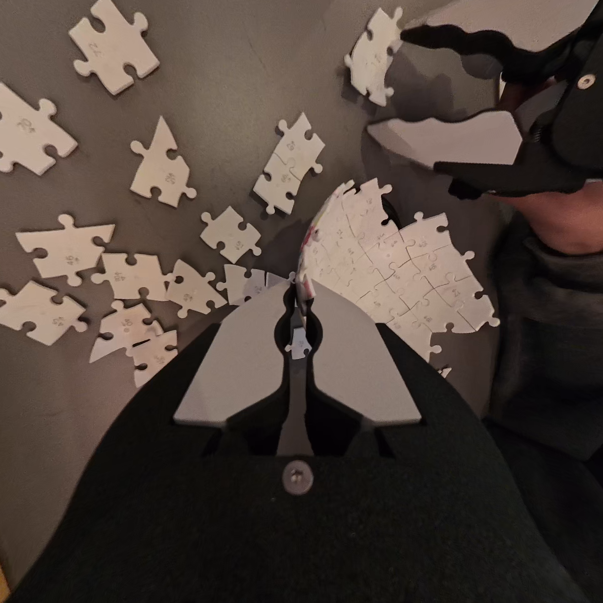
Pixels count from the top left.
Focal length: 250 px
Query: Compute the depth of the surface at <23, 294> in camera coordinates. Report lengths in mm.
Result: approx. 129 millimeters
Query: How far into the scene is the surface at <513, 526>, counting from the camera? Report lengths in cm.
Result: approx. 4.6 centimeters
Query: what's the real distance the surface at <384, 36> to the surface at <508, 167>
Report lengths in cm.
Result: approx. 12.2 centimeters
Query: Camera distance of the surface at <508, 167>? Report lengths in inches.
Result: approx. 5.6 inches
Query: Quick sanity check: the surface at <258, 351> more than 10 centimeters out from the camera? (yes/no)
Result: no
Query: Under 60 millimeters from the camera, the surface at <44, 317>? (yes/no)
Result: no
